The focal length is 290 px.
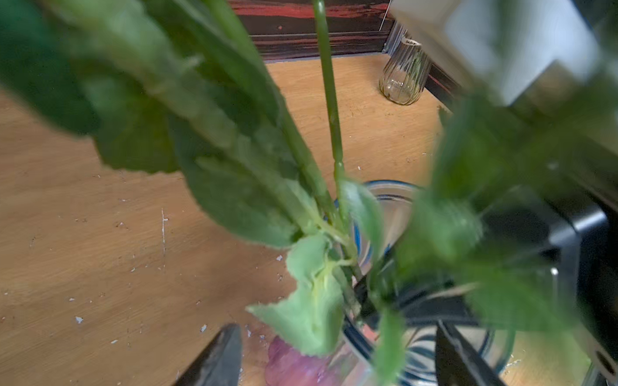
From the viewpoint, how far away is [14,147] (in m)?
0.378

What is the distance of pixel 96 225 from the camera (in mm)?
344

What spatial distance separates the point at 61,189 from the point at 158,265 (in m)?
0.146

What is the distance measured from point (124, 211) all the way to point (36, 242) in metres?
0.077

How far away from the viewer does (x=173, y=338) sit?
0.298 meters

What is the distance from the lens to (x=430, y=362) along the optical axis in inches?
5.93

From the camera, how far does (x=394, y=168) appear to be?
0.510 m

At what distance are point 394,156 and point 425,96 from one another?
10.38 inches

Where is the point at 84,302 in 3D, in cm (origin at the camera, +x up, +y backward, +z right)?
(-9.5, -30.1, -20.8)

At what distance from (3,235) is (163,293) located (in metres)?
0.165

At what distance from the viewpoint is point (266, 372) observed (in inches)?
11.46

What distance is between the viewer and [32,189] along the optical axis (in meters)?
0.353

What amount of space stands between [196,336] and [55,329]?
11.7 cm

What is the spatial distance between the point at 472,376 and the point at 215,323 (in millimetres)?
286

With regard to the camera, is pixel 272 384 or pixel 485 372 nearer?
pixel 485 372

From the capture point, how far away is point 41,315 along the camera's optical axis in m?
0.289

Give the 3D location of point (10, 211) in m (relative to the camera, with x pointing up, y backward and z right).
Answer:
(-0.017, -0.334, -0.309)

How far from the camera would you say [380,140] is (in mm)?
547

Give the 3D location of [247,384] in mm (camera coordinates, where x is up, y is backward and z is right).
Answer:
(-164, -289, -55)
